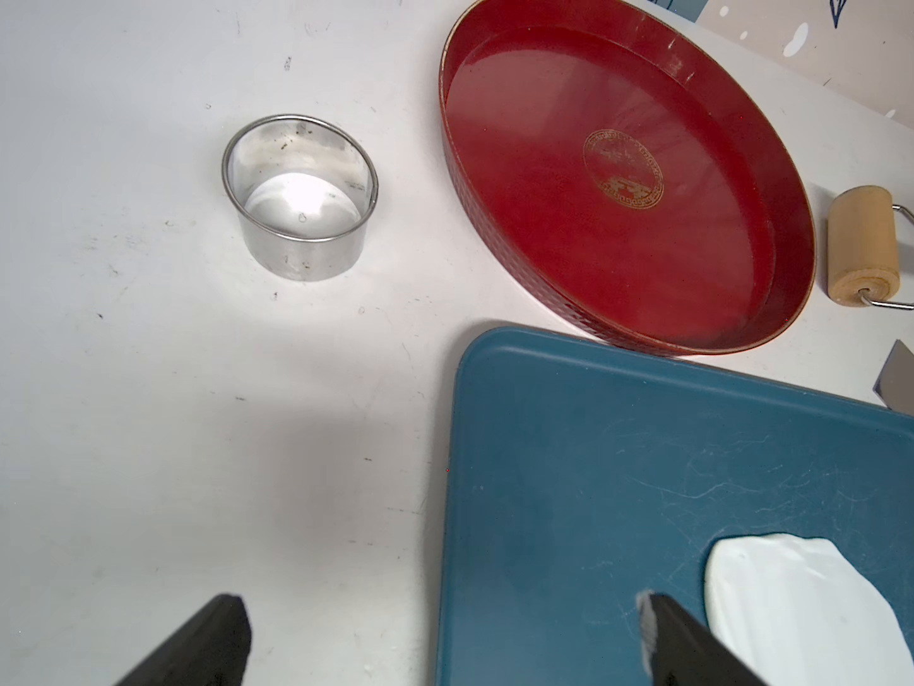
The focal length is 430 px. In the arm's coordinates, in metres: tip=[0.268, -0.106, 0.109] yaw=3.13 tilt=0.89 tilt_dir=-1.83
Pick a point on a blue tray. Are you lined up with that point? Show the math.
Blue tray: at (570, 460)
Going straight down, the gripper lands at: (378, 583)
Gap right in the image: about 0.098 m
Gap up in the image: about 0.054 m
Image right, in the arm's axes = (cos(yaw), sin(yaw)) = (cos(3.13), sin(3.13)) = (-1.000, 0.012)
Image up, in the arm's axes = (-sin(yaw), cos(yaw)) = (-0.012, -1.000)
Move = gap right * image right + gap up * image up = 0.098 * (-1.000, 0.012) + 0.054 * (-0.012, -1.000) = (-0.099, -0.053) m
Target = tip + move = (0.268, -0.106) + (-0.099, -0.053) = (0.169, -0.159) m
Distance to move = sqrt((-0.099)^2 + (-0.053)^2) = 0.112 m
Lined up (within 0.02 m)? 0.112 >= 0.02, so no
